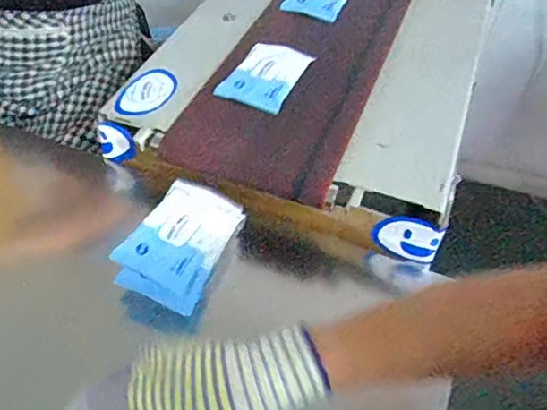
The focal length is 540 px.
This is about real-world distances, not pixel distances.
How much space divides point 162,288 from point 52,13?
59.7cm

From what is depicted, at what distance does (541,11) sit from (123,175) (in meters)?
1.579

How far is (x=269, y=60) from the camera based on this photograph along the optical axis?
28.34 inches

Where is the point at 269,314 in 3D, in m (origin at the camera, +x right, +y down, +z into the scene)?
(-0.007, 0.143, 0.719)

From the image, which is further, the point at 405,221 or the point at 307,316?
the point at 307,316

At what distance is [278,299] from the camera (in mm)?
718

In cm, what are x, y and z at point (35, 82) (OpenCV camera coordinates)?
(-40.1, -20.6, 87.9)

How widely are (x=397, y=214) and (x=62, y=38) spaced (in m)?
0.650

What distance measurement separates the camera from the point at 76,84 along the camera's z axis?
0.894 meters

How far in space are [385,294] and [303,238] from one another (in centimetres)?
12.4

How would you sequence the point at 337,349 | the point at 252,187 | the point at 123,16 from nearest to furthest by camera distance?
1. the point at 337,349
2. the point at 252,187
3. the point at 123,16

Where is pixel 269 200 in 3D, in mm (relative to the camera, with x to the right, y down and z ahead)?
(-6, -5, 682)

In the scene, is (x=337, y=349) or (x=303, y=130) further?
(x=303, y=130)

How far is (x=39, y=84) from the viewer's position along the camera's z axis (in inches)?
34.57

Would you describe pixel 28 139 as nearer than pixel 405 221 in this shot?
No

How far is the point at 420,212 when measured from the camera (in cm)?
59.6

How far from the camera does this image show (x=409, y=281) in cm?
68.0

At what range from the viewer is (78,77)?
900 mm

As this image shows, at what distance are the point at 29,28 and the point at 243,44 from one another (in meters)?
0.383

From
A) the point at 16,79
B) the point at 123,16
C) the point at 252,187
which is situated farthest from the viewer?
the point at 123,16

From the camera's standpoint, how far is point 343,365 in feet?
1.850

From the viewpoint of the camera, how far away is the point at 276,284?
715 mm

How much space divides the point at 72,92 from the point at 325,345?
604mm
